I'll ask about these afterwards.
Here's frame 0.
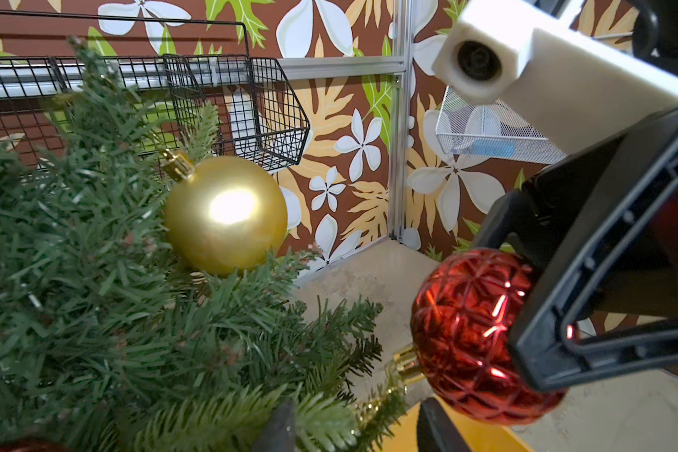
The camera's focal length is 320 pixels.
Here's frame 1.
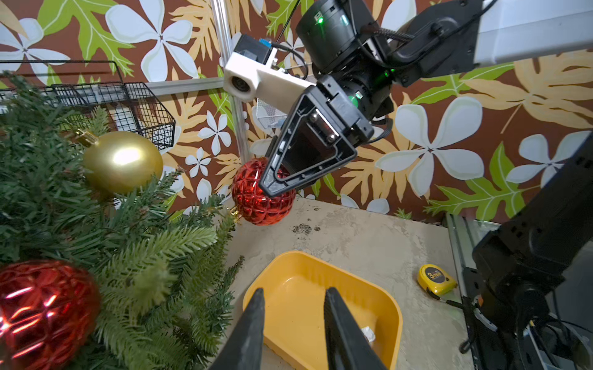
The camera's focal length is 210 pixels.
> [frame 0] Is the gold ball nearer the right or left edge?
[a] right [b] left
[b] left
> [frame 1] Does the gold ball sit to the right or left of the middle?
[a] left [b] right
[a] left
